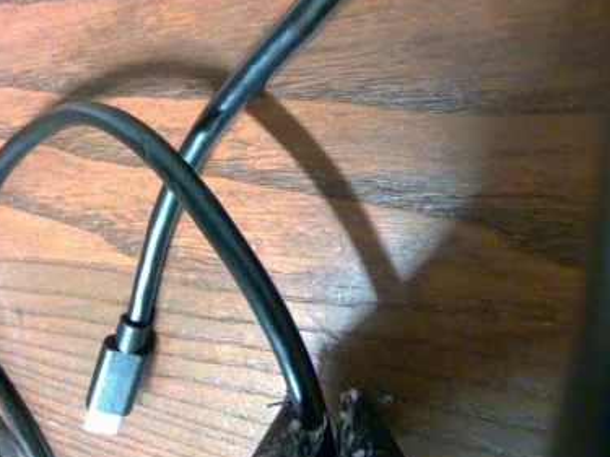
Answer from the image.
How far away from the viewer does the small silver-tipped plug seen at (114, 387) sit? The camera is 12.2 cm from the small silver-tipped plug seen at (114, 387).
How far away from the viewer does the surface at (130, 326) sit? The camera is 11.4 cm from the surface at (130, 326).
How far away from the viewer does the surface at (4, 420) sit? The camera is 17.0 cm from the surface at (4, 420).
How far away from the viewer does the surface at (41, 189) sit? The camera is 12.6 cm from the surface at (41, 189).
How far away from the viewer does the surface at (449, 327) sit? The camera is 8.0 cm from the surface at (449, 327).
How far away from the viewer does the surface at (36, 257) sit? The camera is 13.5 cm from the surface at (36, 257).
